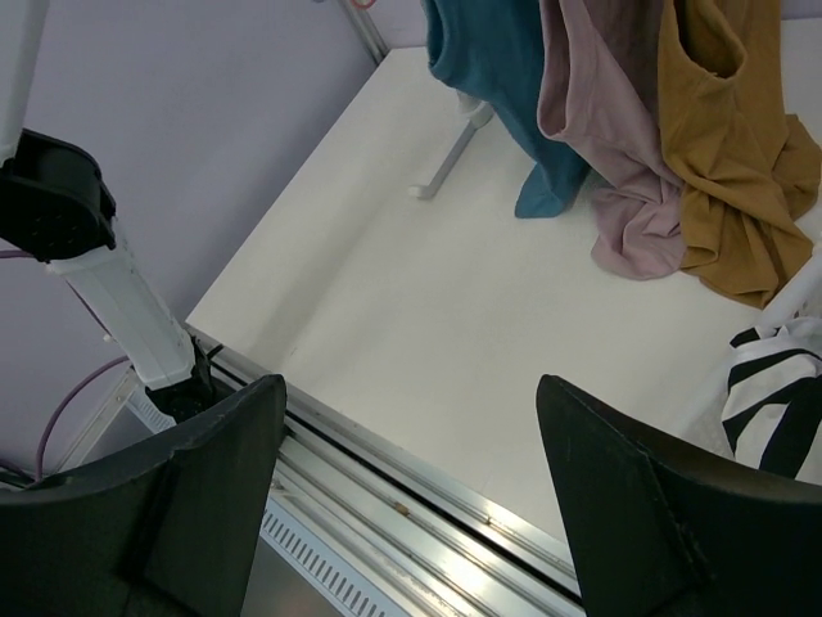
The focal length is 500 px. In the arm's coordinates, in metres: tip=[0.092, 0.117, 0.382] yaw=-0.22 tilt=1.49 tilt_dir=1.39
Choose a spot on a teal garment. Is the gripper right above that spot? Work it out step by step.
Teal garment: at (486, 52)
Where the gripper would land: (603, 563)
Offset right in the image ≈ 0.014 m, after correcting for the viewing angle (in raw pixels, the point is left of the landing spot)
Offset up in the image ≈ 0.399 m
Image right, in the arm's axes = (cos(yaw), sin(yaw)) = (cos(-0.22), sin(-0.22)) = (0.976, -0.218)
Image up, in the arm's axes = (-sin(yaw), cos(yaw)) = (0.218, 0.976)
Move = offset right × image right + offset up × image up = 0.014 × (0.976, -0.218) + 0.399 × (0.218, 0.976) = (0.101, 0.386) m
Target = tip + move = (0.092, 0.117) + (0.101, 0.386) = (0.193, 0.503) m
Length of the move = √(0.101² + 0.386²) = 0.399 m
Lined up (within 0.02 m)? 0.399 ≥ 0.02, so no
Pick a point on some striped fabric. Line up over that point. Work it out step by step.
Striped fabric: at (772, 414)
Where the gripper would land: (603, 563)
Offset right in the image ≈ 0.135 m
Offset up in the image ≈ 0.057 m
Image right, in the arm's axes = (cos(yaw), sin(yaw)) = (cos(-0.22), sin(-0.22)) = (0.976, -0.218)
Image up, in the arm's axes = (-sin(yaw), cos(yaw)) = (0.218, 0.976)
Move = offset right × image right + offset up × image up = 0.135 × (0.976, -0.218) + 0.057 × (0.218, 0.976) = (0.144, 0.026) m
Target = tip + move = (0.092, 0.117) + (0.144, 0.026) = (0.236, 0.143) m
Length of the move = √(0.144² + 0.026²) = 0.146 m
Already lined up (within 0.02 m)? 0.146 ≥ 0.02, so no
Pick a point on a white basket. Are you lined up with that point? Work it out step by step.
White basket: at (698, 427)
Where the gripper would land: (603, 563)
Offset right in the image ≈ 0.095 m
Offset up in the image ≈ 0.067 m
Image right, in the arm's axes = (cos(yaw), sin(yaw)) = (cos(-0.22), sin(-0.22)) = (0.976, -0.218)
Image up, in the arm's axes = (-sin(yaw), cos(yaw)) = (0.218, 0.976)
Move = offset right × image right + offset up × image up = 0.095 × (0.976, -0.218) + 0.067 × (0.218, 0.976) = (0.107, 0.045) m
Target = tip + move = (0.092, 0.117) + (0.107, 0.045) = (0.199, 0.162) m
Length of the move = √(0.107² + 0.045²) = 0.116 m
Lined up (within 0.02 m)? 0.116 ≥ 0.02, so no
